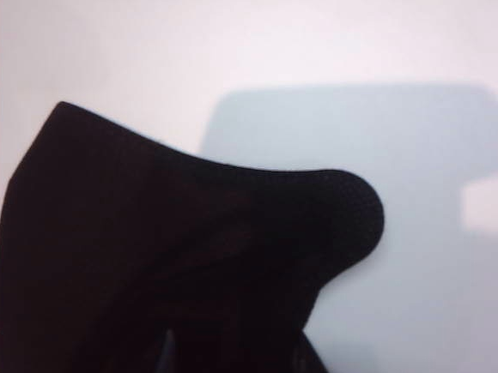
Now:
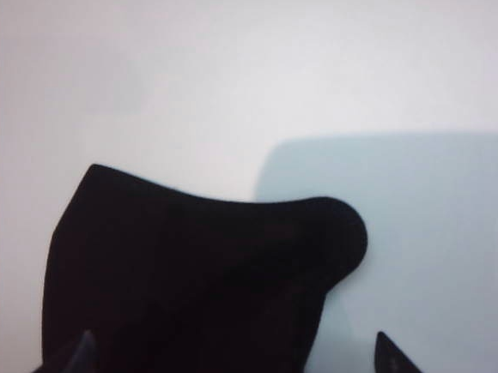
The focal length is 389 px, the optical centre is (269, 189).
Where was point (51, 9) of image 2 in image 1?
out of view
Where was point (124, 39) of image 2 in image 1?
out of view
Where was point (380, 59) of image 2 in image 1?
out of view
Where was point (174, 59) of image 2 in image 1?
out of view
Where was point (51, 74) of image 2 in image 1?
out of view
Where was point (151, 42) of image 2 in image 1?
out of view
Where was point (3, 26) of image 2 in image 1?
out of view
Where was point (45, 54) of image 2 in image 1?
out of view
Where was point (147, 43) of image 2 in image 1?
out of view
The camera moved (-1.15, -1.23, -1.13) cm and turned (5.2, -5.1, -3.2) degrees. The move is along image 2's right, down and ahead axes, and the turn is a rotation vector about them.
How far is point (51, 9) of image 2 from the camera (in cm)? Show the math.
Same point in image 1: out of view, so can't triangulate
Depth by eye ≈ 16.1 cm
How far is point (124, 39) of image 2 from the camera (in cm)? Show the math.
Same point in image 1: out of view, so can't triangulate
Depth by eye ≈ 15.1 cm
